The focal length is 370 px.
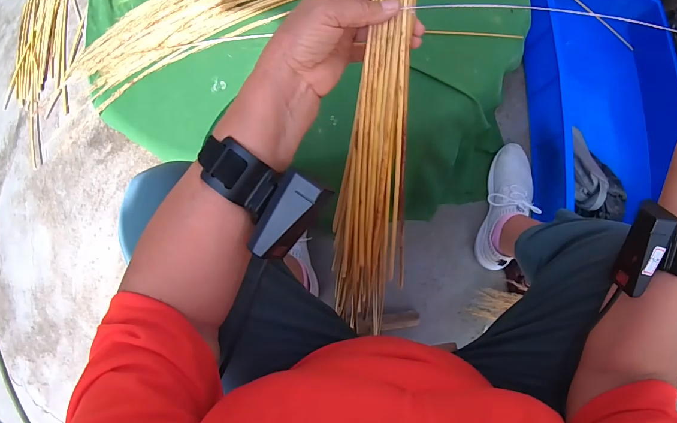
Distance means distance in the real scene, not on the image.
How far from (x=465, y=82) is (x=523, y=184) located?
0.850 feet

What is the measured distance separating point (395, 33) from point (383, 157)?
11.3 cm

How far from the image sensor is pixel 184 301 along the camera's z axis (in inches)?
9.89

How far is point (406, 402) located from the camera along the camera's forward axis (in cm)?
22.3

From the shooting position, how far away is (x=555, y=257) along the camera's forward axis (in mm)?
363

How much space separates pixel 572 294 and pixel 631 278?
106 mm

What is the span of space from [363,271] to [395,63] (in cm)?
23.2

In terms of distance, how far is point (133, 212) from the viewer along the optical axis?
29.6 centimetres

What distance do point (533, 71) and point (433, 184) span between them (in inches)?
14.34

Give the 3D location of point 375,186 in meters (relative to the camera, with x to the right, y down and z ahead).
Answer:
(0.035, -0.024, 0.348)

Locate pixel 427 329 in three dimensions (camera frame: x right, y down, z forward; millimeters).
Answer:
(185, 248, 734)

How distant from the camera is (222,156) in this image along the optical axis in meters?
0.246

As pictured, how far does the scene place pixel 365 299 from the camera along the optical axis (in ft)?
1.469

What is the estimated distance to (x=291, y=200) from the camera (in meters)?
0.249

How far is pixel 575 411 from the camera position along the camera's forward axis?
23.4 cm

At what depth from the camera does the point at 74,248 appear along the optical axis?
0.748 metres

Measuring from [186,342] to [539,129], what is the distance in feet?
2.437

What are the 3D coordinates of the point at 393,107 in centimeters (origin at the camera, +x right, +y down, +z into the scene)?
(4.5, -8.8, 30.1)
